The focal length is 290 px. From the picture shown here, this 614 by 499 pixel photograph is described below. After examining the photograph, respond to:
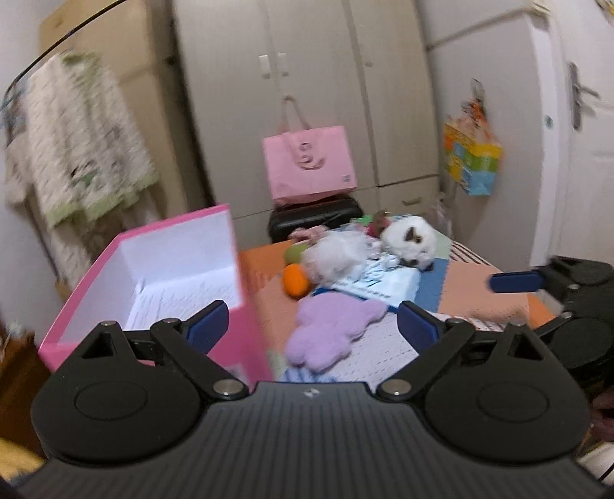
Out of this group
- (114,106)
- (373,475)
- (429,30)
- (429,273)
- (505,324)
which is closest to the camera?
(373,475)

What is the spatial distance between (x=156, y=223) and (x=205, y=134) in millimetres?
749

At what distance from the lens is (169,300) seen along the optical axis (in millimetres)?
401

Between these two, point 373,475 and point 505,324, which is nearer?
point 373,475

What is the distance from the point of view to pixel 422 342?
0.369 feet

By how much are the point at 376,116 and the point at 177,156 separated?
90.4 cm

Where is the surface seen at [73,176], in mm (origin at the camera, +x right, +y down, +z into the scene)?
(-768, -195, 681)

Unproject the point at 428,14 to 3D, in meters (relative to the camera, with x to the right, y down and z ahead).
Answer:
(0.538, -1.007, 0.922)

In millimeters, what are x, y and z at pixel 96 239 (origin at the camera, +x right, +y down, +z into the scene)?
(-1066, 13, 1145)

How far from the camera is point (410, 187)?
4.248 ft

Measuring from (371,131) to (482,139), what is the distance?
486mm

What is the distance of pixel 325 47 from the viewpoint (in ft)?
3.224

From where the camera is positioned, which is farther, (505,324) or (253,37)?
(253,37)

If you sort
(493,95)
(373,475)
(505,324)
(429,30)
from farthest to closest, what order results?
(429,30) > (493,95) > (505,324) > (373,475)

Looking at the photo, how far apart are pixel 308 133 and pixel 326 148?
9.3 cm

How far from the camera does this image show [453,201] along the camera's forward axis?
1227 mm

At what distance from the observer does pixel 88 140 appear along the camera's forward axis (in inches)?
28.69

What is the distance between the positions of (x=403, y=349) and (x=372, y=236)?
228 millimetres

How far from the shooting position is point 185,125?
4.091 ft

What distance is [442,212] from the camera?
126.2 cm

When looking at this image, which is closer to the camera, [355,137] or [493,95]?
[493,95]

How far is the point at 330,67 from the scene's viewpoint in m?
1.021

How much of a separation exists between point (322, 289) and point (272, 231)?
691mm
